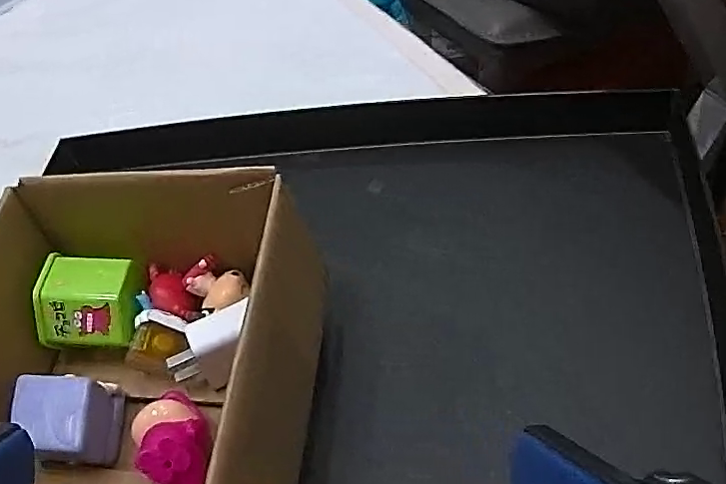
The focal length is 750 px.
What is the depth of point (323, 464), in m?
0.350
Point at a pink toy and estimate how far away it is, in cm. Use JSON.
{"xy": [172, 451], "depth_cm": 31.1}
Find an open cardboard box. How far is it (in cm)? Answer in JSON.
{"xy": [250, 391], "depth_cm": 28.6}
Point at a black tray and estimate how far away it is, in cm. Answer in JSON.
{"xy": [499, 291], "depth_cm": 38.4}
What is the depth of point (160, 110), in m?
0.562
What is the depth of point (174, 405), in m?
0.340
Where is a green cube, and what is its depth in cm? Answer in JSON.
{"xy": [85, 296], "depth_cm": 37.7}
